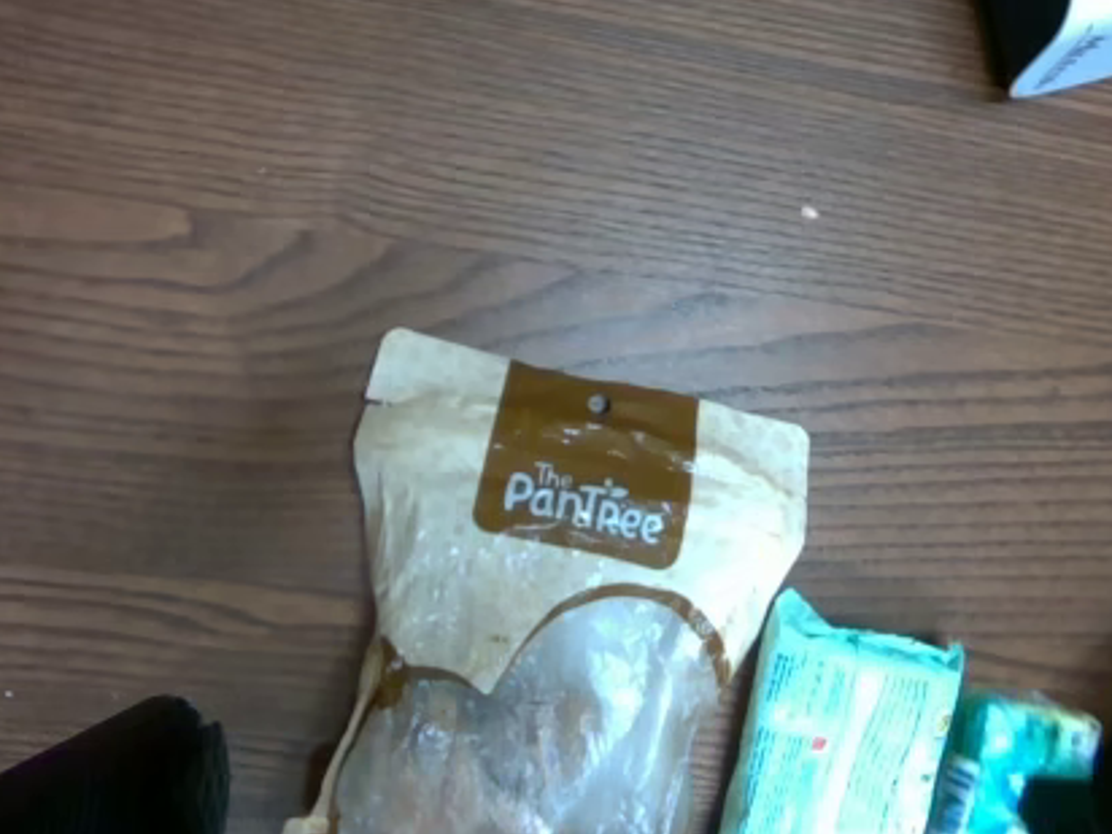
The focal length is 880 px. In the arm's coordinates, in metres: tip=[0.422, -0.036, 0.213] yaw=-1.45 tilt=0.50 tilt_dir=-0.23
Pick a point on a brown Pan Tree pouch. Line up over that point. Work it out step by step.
Brown Pan Tree pouch: at (584, 506)
Where the gripper would land: (523, 554)
Gap right in the picture ~ 0.020 m
Gap up in the picture ~ 0.016 m
Picture right, in the arm's axes = (cos(yaw), sin(yaw)) = (cos(-1.45), sin(-1.45)) = (0.121, -0.993)
Picture up, in the arm's axes = (-sin(yaw), cos(yaw)) = (0.993, 0.121)
Move = gap right * picture right + gap up * picture up = 0.020 * (0.121, -0.993) + 0.016 * (0.993, 0.121) = (0.018, -0.018) m
New position = tip + move = (0.422, -0.036) + (0.018, -0.018) = (0.440, -0.054) m
Length of the move = sqrt(0.018**2 + (-0.018)**2) = 0.025 m
Lined up before moving (within 0.02 m)? 0.025 >= 0.02, so no
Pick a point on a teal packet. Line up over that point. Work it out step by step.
Teal packet: at (854, 700)
Where the gripper would land: (523, 554)
Gap right in the picture ~ 0.115 m
Gap up in the picture ~ -0.052 m
Picture right, in the arm's axes = (cos(yaw), sin(yaw)) = (cos(-1.45), sin(-1.45)) = (0.121, -0.993)
Picture up, in the arm's axes = (-sin(yaw), cos(yaw)) = (0.993, 0.121)
Move = gap right * picture right + gap up * picture up = 0.115 * (0.121, -0.993) + (-0.052) * (0.993, 0.121) = (-0.038, -0.120) m
New position = tip + move = (0.422, -0.036) + (-0.038, -0.120) = (0.384, -0.156) m
Length of the move = sqrt((-0.038)**2 + (-0.120)**2) = 0.126 m
Lined up before moving (within 0.02 m)? 0.126 >= 0.02, so no
